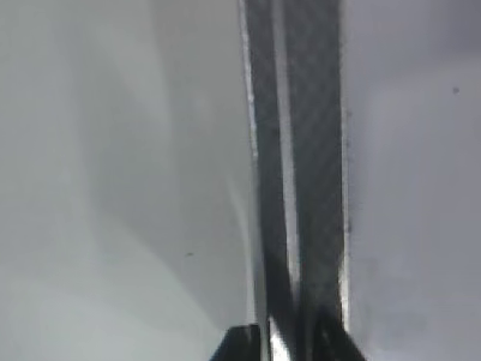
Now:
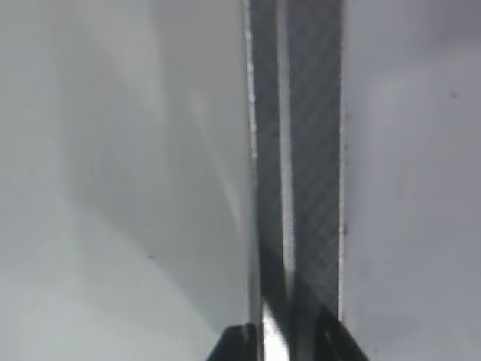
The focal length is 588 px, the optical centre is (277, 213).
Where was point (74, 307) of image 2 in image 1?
[88, 307]
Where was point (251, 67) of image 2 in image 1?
[249, 68]
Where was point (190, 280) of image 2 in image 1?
[198, 280]
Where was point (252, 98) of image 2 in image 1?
[251, 98]
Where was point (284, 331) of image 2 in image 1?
[291, 329]
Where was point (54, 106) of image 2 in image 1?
[62, 114]
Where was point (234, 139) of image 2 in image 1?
[237, 142]
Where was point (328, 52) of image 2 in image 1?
[326, 54]
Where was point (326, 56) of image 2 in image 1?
[325, 59]
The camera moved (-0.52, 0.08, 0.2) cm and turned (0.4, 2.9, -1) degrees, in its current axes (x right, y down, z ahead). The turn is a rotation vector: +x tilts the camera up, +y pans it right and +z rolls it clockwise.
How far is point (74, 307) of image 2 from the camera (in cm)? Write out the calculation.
Same point in image 1: (88, 307)
Lens distortion: small
With the camera's turn undone = (88, 307) rotated by (-0.4, -2.9, 1) degrees = (53, 309)
Parallax in x = 53 - 74 = -21 px
Pixels from centre = 53 - 277 = -224 px
Depth = (focal length * move right - pixels from centre * move ahead) / parallax = (588 * (-0.52) - (-224) * 0.2) / (-21) = (-305.76 - (-44.8)) / (-21) = -260.96 / (-21) = 12.4 cm
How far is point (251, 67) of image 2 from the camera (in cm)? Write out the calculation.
Same point in image 1: (249, 68)
Lens distortion: small
With the camera's turn undone = (249, 68) rotated by (-0.4, -2.9, 1) degrees = (222, 71)
Parallax in x = 222 - 251 = -29 px
Pixels from centre = 222 - 277 = -55 px
Depth = (focal length * move right - pixels from centre * move ahead) / parallax = (588 * (-0.52) - (-55) * 0.2) / (-29) = (-305.76 - (-11)) / (-29) = -294.76 / (-29) = 10.2 cm
